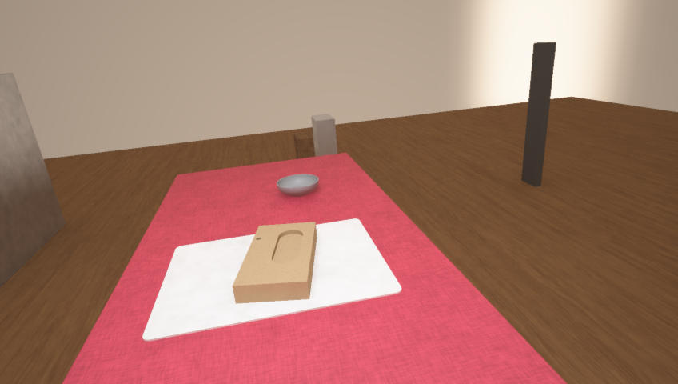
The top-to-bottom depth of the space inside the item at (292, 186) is 2.6 centimeters.
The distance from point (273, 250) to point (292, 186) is 38.4 centimeters.
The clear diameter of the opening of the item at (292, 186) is 10.0 centimeters.
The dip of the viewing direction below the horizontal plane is 21 deg.
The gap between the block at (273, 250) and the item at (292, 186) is 19.8 centimeters.
